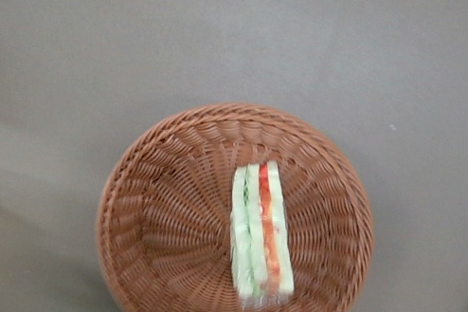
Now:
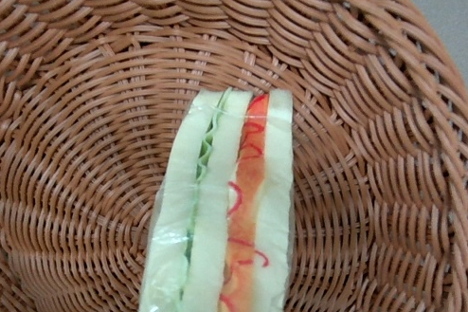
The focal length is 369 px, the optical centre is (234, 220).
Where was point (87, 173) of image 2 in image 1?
[187, 212]
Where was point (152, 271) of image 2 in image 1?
[239, 241]
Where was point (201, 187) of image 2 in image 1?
[247, 207]
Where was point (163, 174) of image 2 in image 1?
[227, 206]
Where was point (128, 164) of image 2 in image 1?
[208, 205]
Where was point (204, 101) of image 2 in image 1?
[240, 172]
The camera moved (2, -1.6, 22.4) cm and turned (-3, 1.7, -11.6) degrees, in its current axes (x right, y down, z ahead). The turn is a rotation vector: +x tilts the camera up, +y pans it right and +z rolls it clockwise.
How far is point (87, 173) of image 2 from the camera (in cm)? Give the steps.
Match in image 1: (187, 212)
Lens distortion: small
Corrected for the turn = (187, 212) rotated by (3, -1.7, 11.6) degrees = (180, 182)
Disparity in x = 180 − 87 = 93 px
Pixels from centre = 180 − 234 = -54 px
Depth = (focal length × move right − pixels from centre × move ahead) ÷ disparity = (369 × 2 − (-54) × 22.4) ÷ 93 = (738 − (-1209.6)) ÷ 93 = 1947.6 ÷ 93 = 20.9 cm
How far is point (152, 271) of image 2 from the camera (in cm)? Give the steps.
Match in image 1: (239, 241)
Lens distortion: small
Corrected for the turn = (239, 241) rotated by (3, -1.7, 11.6) degrees = (226, 221)
Disparity in x = 226 − 152 = 74 px
Pixels from centre = 226 − 234 = -8 px
Depth = (focal length × move right − pixels from centre × move ahead) ÷ disparity = (369 × 2 − (-8) × 22.4) ÷ 74 = (738 − (-179.2)) ÷ 74 = 917.2 ÷ 74 = 12.4 cm
